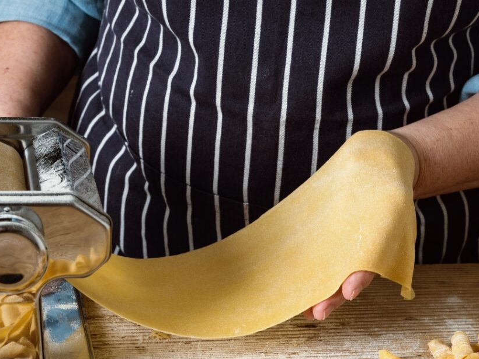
> Say how far the point at x=320, y=186 is from the sheet of fresh pasta dough near x=279, y=250. Report lengths in cm.
The distance of the point at x=320, y=186 from the sheet of fresh pasta dough near x=279, y=250 is about 7.3cm.
> which is nearer, the point at x=374, y=233 or the point at x=469, y=72
From the camera's viewpoint, the closer of the point at x=374, y=233 and the point at x=469, y=72 is the point at x=374, y=233.
> What's the camera's distance to the sheet of fresh pasta dough near x=279, y=250? Report lengths in cm.
The range from the camera to the sheet of fresh pasta dough near x=279, y=250 is 116.8cm.
> What's the as-the-crow-flies distance from the point at x=28, y=310 to the point at x=469, y=72? Report lengths in cm.
Between the point at x=28, y=310 and the point at x=469, y=72, the distance is 52.7cm.
> Tell me the distance from the viewpoint to the point at x=320, y=186. Report lengths in cm.
From the lens, the point at x=320, y=186 is about 116.6cm away.
> What distance is the point at x=28, y=310 from the camera at? Report lengths in cm.
In this image, the depth of the point at x=28, y=310 is roughly 101.8cm.
